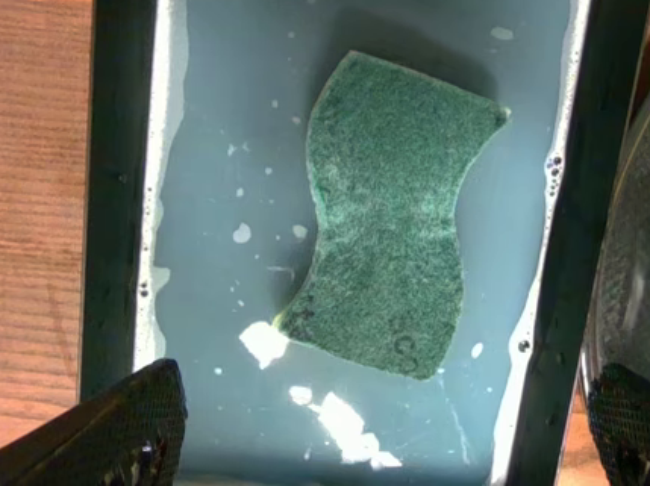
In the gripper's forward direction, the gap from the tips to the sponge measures 101 millimetres.
